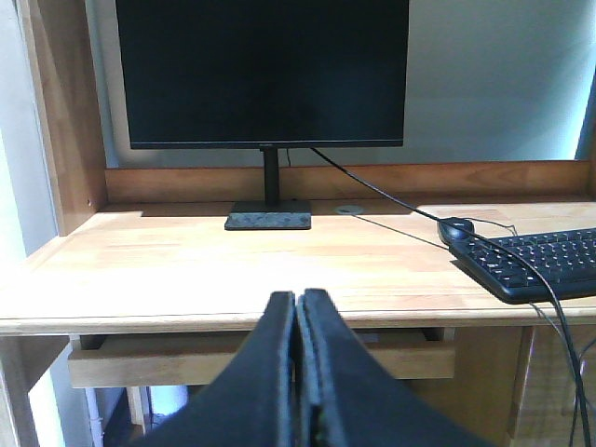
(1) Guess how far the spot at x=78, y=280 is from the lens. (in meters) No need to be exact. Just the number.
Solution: 0.70
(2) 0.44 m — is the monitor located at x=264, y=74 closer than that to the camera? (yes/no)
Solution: no
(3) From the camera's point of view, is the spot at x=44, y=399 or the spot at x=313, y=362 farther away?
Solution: spot at x=44, y=399
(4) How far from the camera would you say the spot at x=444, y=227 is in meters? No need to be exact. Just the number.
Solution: 0.84
